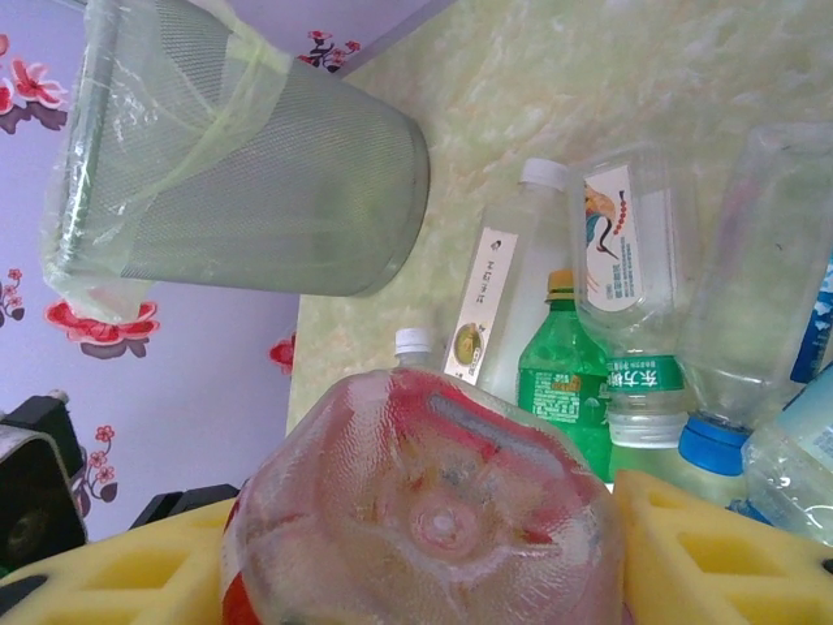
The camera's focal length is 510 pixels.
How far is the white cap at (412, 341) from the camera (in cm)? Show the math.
Actual span ≈ 2.9 cm
Endpoints: (396, 341), (430, 341)
Span in the image = 430 − 396 = 34 px
Distance = focal length × actual span ÷ span in the image = 510 × 2.9 ÷ 34 = 43.5 cm
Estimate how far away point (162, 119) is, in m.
0.326
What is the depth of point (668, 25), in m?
0.324
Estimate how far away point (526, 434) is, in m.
0.080
